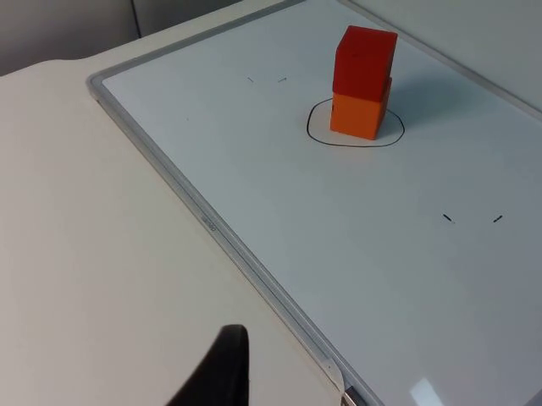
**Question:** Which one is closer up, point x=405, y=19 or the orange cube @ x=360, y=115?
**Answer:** the orange cube @ x=360, y=115

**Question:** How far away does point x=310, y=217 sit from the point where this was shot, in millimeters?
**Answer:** 498 millimeters

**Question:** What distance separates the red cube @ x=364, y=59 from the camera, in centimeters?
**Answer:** 49.9 centimeters

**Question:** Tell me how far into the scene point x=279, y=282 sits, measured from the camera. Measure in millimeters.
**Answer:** 453 millimeters

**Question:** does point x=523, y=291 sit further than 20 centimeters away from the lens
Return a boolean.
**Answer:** true

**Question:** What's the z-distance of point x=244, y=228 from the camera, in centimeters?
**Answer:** 49.2 centimeters

